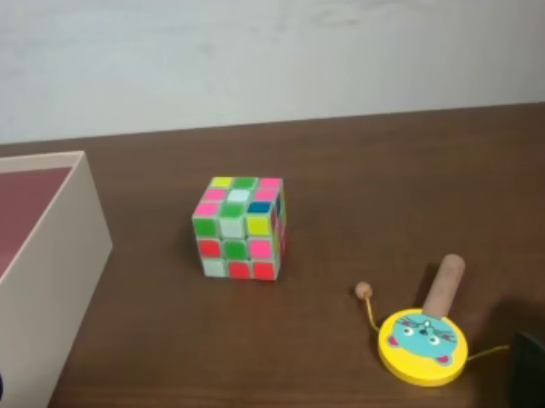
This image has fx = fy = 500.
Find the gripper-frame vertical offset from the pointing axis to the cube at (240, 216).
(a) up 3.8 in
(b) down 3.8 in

b

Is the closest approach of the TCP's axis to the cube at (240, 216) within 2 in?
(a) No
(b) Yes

a

